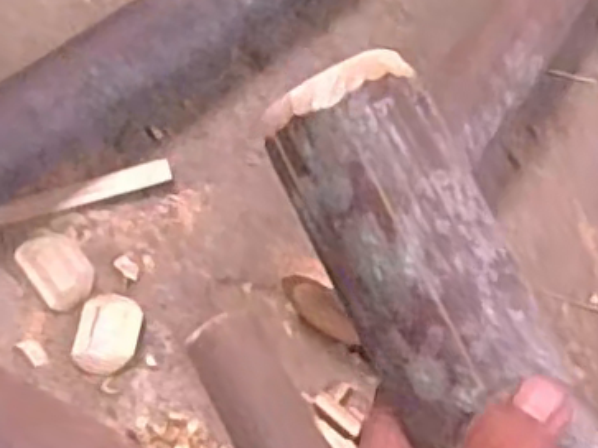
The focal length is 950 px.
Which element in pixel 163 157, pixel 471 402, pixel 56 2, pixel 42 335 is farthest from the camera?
pixel 56 2

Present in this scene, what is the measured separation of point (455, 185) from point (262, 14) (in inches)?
20.68

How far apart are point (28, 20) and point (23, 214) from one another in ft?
0.708

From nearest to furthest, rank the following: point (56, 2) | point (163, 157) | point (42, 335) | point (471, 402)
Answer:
point (471, 402), point (42, 335), point (163, 157), point (56, 2)

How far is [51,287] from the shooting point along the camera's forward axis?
73.7 cm

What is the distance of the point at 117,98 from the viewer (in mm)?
782

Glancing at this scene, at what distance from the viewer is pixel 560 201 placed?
0.830m

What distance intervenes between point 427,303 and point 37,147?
514mm

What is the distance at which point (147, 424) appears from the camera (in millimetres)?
706

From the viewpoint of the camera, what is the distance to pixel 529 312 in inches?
13.09

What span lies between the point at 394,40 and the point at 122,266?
0.333 m

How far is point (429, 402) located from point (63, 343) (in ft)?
1.500

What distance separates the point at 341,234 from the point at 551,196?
0.537m

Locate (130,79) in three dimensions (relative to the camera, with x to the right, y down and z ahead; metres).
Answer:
(-0.140, -0.120, 0.784)

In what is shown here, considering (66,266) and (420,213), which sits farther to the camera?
(66,266)

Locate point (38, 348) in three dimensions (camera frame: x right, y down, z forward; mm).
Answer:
(-199, 95, 721)

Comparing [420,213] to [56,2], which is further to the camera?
[56,2]

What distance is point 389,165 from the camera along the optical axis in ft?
1.071

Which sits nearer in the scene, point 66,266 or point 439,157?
point 439,157

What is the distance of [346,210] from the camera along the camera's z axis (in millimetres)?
331

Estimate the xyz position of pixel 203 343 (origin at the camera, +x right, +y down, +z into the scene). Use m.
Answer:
(-0.073, 0.091, 0.724)

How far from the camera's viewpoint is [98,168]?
78.4cm

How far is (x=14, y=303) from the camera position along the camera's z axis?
0.736 meters
